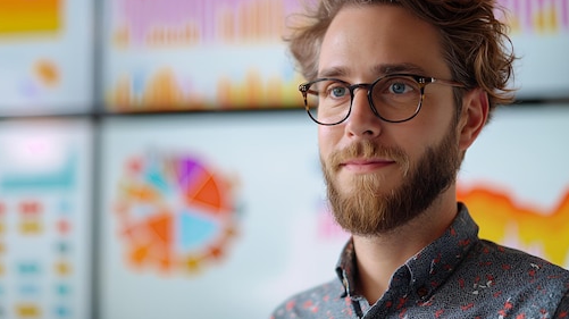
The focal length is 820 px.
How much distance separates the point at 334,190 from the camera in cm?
133

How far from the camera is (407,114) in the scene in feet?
4.19

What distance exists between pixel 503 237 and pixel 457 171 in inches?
31.3

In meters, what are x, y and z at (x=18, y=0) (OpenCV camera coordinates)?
(-0.76, -0.46, 2.31)

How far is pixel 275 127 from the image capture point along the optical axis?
2.18 metres

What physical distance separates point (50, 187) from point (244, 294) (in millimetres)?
621

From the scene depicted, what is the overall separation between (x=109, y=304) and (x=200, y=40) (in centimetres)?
76

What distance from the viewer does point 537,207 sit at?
2068 mm

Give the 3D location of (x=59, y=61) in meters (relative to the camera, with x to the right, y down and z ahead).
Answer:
(-0.64, -0.28, 2.28)

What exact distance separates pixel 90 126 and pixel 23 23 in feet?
1.20

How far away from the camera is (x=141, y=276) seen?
2207mm

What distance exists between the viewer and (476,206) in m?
2.09

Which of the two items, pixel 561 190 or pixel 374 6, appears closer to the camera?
pixel 374 6

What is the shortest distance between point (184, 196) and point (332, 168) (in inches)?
37.7

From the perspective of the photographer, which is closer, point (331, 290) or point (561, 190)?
point (331, 290)

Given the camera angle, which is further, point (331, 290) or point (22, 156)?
point (22, 156)

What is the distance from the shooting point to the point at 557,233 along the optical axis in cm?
205

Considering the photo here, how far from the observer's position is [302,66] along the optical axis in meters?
1.63

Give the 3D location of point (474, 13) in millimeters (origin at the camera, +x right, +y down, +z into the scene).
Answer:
(319, -246, 1380)

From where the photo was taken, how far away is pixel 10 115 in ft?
7.52

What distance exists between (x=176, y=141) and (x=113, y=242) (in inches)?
12.9
